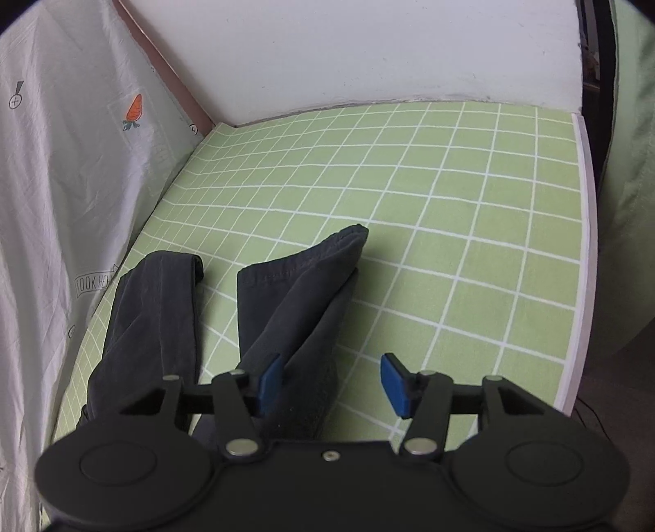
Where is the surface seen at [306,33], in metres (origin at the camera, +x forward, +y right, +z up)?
(0.316, -0.039, 0.346)

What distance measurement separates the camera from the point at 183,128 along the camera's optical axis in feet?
1.706

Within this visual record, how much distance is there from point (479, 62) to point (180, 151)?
553 mm

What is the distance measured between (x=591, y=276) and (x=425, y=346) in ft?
0.419

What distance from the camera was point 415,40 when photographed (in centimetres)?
26.9

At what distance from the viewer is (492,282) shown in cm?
18.5

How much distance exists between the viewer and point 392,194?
0.265 meters

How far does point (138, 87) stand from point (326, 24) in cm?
37.1

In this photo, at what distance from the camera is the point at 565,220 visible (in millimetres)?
174

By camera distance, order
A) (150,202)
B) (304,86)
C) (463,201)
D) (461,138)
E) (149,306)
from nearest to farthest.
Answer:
(463,201) < (461,138) < (149,306) < (304,86) < (150,202)

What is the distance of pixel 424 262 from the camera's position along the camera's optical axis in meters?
0.218

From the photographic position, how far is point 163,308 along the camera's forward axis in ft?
1.005

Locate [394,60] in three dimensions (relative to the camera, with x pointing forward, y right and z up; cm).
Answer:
(31.1, 7.8, 28.8)

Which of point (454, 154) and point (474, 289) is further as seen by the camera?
point (454, 154)

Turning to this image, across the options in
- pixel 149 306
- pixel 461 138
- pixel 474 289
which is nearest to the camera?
pixel 474 289

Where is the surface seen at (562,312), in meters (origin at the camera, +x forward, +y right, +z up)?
(0.152, 0.144, -0.018)

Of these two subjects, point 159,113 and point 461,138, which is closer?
point 461,138

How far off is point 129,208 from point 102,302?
19.8 cm

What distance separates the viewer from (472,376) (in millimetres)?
165

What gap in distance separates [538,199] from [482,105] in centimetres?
15.3

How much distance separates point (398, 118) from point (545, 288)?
0.859 ft

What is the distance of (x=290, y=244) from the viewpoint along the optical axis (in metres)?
0.296
